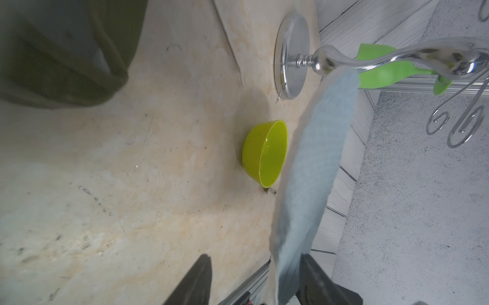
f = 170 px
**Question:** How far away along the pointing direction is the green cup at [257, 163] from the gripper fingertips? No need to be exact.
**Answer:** 16 cm

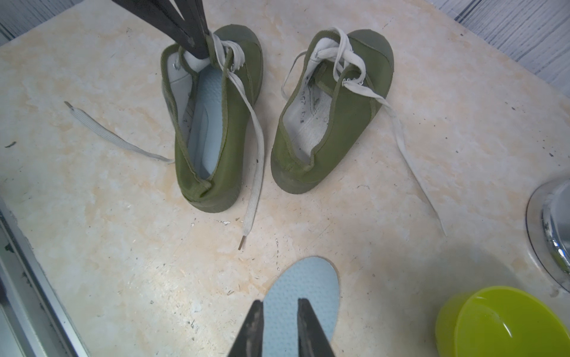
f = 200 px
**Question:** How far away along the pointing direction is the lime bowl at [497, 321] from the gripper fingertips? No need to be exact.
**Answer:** 7 cm

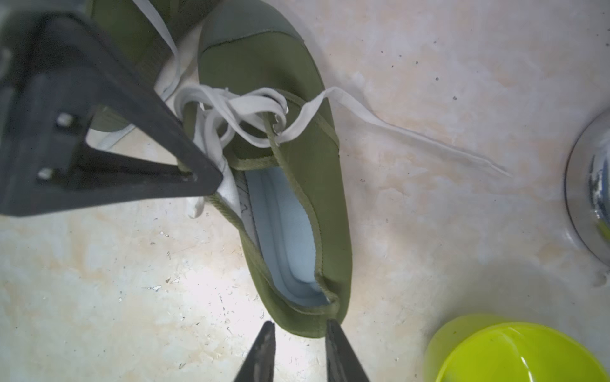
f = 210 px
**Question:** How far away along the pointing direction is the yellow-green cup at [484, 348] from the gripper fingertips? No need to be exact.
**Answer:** 5 cm

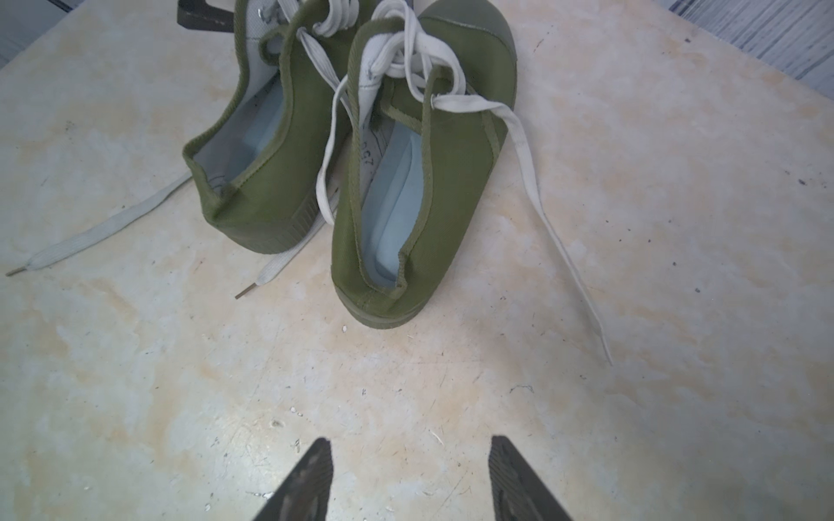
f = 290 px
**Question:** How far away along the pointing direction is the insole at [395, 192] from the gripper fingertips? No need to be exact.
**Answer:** 15 cm

